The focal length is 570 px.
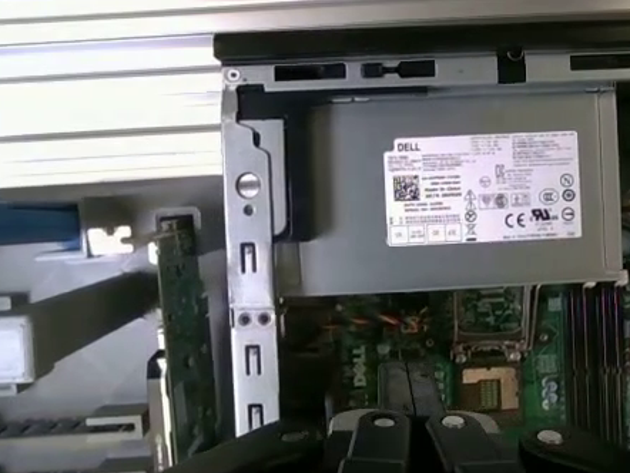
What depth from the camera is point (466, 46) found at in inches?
8.03

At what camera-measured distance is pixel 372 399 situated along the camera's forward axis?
1.210 ft

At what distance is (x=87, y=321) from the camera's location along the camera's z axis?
311 mm

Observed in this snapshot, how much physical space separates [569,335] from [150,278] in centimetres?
27.7

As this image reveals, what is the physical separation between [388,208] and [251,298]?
63 mm

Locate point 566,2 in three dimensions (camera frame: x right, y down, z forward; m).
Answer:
(0.167, -0.155, 0.351)

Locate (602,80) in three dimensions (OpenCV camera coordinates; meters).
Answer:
(0.110, -0.059, 0.202)

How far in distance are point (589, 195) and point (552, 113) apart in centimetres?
3.6

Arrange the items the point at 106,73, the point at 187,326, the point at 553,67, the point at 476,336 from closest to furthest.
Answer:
the point at 553,67
the point at 187,326
the point at 476,336
the point at 106,73

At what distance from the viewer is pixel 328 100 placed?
0.713 ft

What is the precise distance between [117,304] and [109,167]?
0.097 metres

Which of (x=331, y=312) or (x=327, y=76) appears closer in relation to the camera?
(x=327, y=76)

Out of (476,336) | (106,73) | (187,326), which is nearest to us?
(187,326)

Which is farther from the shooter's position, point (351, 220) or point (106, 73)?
point (106, 73)

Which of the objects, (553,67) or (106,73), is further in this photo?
(106,73)

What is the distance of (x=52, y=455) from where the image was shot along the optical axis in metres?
0.394

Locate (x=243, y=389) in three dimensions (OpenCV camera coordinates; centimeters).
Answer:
(-2.6, 5.6, 21.4)

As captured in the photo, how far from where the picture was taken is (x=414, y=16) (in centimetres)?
36.3

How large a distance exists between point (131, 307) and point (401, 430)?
0.957 ft

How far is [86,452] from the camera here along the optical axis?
1.287 feet

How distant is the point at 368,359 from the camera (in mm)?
369

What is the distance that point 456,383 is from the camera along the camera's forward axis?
1.197 ft

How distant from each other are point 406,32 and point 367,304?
7.92 inches
